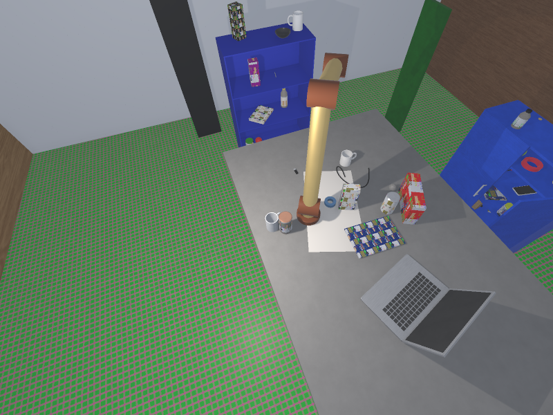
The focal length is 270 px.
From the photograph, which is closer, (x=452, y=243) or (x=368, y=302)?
(x=368, y=302)

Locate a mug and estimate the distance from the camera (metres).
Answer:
(346, 158), 1.593 metres

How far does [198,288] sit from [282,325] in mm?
745

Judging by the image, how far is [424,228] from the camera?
139.8 centimetres

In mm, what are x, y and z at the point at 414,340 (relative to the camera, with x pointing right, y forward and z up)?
(536, 1060, -517)

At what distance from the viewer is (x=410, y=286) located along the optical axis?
1.224 metres

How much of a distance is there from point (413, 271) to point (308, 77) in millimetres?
1674

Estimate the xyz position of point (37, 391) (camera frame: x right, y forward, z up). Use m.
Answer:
(-1.644, 1.878, -1.268)

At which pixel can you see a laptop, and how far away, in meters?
(424,307), 1.171 meters

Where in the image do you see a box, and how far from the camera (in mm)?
[349,196], 1381 mm

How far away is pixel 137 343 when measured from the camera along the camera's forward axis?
2024 mm

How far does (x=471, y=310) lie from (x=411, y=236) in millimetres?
432

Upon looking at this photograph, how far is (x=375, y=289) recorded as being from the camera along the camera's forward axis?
122.3cm

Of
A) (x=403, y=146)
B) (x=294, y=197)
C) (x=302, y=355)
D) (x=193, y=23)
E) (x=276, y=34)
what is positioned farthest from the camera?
(x=193, y=23)

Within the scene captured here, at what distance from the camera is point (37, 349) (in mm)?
2028

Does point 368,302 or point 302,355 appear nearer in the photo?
point 302,355

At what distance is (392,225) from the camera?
1.403 metres

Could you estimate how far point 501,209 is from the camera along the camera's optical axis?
2027 millimetres

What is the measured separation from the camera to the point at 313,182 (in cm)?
123.5

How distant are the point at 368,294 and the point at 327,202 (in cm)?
51.8

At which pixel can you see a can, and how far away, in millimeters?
(390, 203), 1370 millimeters
